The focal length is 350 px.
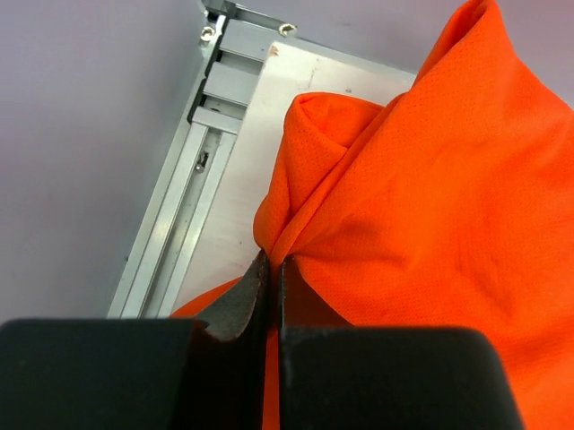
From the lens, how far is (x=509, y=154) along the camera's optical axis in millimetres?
160

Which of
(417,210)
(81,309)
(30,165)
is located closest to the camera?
(30,165)

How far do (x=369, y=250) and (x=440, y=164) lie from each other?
50mm

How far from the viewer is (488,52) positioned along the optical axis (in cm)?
14.1

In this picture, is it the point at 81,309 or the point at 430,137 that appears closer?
the point at 430,137

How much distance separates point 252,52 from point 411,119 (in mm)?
103

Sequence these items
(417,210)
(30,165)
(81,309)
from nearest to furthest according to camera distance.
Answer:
(30,165) → (417,210) → (81,309)

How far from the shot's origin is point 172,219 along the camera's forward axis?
0.653ft

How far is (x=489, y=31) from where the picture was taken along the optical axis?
14.0 cm

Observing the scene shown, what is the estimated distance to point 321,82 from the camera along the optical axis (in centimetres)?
18.2

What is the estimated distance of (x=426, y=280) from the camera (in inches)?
6.30

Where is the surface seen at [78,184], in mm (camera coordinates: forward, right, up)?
(155, -96, 15)

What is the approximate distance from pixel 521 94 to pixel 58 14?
18.7 cm

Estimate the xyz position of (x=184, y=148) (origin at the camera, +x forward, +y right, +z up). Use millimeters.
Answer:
(206, -64, 41)

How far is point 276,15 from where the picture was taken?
19.3 centimetres

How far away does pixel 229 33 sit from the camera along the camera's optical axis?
0.202 meters

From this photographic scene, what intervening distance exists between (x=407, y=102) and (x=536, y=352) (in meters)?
0.123

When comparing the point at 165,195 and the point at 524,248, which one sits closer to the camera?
the point at 524,248

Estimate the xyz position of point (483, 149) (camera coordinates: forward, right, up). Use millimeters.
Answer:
(156, 86, 31)

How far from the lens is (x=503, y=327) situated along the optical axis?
0.503 feet

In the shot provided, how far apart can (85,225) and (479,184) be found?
18.8 centimetres

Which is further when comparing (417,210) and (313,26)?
(313,26)

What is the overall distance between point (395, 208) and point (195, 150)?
12.0cm
